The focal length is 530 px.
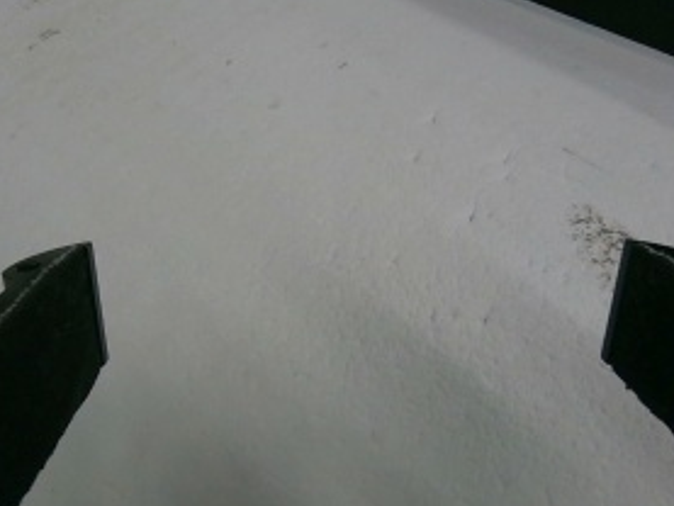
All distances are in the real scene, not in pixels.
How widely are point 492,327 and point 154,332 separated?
90 mm

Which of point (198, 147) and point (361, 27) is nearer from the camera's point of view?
point (198, 147)

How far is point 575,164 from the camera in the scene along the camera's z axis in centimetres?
17.3

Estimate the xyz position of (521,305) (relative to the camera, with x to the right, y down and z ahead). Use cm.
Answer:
(4.9, 1.4, 14.5)

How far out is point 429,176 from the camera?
17.0 centimetres

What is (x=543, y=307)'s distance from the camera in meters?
0.145

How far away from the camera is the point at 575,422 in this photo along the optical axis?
0.129m

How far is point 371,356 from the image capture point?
138 mm

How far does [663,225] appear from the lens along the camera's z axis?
16.0cm

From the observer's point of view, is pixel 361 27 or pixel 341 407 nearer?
pixel 341 407

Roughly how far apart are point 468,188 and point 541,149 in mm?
30

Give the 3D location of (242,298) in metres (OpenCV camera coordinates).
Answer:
(-0.027, 0.012, 0.146)

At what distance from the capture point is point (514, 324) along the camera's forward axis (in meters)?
0.143

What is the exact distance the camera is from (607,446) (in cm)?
12.6

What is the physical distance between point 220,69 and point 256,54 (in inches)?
0.62

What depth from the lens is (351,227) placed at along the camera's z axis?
0.522 ft

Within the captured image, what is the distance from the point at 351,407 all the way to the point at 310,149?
86 mm

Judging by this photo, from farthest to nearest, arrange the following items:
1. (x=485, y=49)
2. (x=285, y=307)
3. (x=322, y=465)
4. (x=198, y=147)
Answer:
1. (x=485, y=49)
2. (x=198, y=147)
3. (x=285, y=307)
4. (x=322, y=465)

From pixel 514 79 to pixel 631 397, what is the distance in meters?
0.116

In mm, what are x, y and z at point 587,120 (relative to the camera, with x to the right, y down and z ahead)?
(84, -45, 183)

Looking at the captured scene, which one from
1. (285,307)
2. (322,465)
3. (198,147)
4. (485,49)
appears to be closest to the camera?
(322,465)

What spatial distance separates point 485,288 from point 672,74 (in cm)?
11.8

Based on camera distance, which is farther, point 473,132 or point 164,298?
point 473,132
